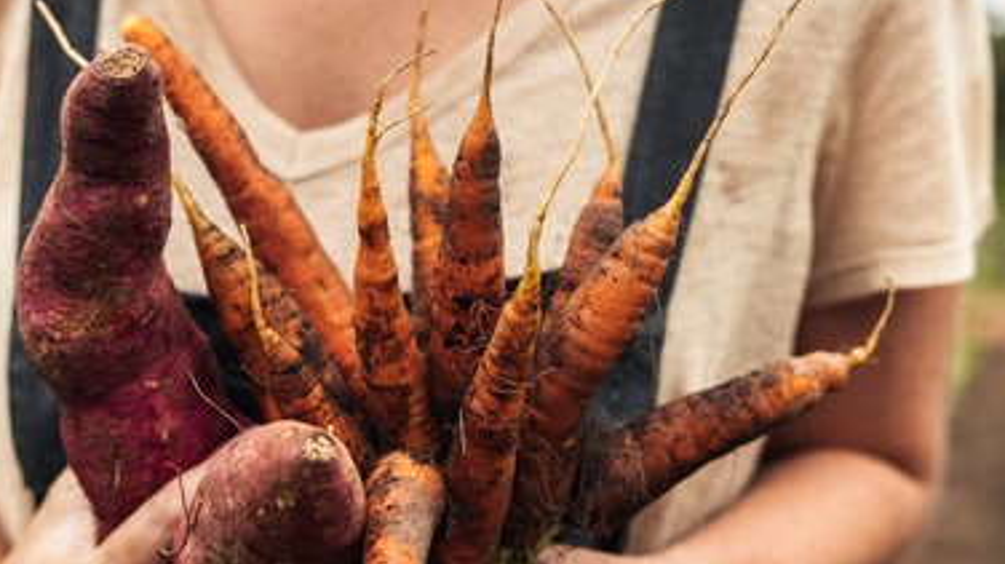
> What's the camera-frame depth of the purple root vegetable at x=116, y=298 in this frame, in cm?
96.9 cm
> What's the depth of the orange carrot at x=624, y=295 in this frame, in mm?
983 mm
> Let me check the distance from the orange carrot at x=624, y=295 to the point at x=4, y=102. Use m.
0.264 m
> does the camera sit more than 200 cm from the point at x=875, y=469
nope
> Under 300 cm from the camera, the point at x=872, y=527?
yep
